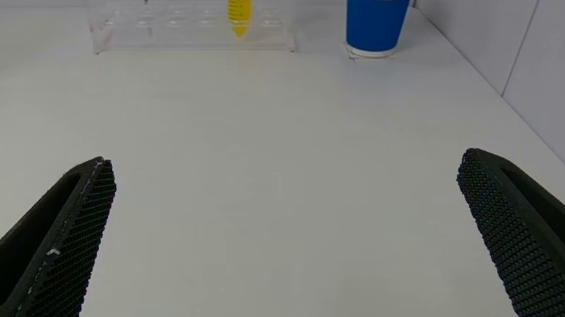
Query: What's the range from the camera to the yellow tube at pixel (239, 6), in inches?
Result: 20.6 inches
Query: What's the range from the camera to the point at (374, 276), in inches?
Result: 10.7 inches
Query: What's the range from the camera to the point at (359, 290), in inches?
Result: 10.3 inches
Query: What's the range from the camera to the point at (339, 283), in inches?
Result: 10.5 inches
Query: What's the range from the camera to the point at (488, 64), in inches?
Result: 19.6 inches
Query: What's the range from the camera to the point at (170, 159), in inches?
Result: 14.2 inches
